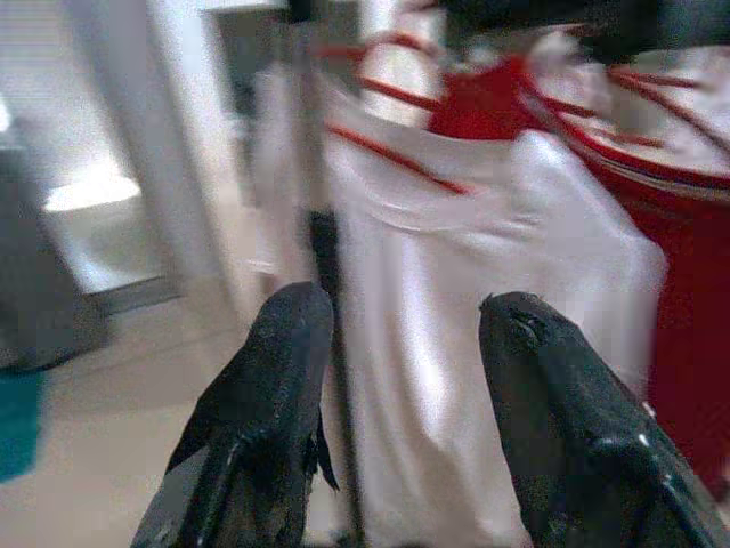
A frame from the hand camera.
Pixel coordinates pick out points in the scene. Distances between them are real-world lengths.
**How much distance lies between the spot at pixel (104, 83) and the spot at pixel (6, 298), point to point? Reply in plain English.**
I'd say 17.8 inches.

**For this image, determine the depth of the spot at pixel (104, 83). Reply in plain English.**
Somewhere near 34.3 inches.

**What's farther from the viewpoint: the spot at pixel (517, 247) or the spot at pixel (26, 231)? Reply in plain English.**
Probably the spot at pixel (26, 231).

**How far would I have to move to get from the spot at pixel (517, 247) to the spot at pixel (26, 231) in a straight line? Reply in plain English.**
Roughly 36.8 inches in a straight line.

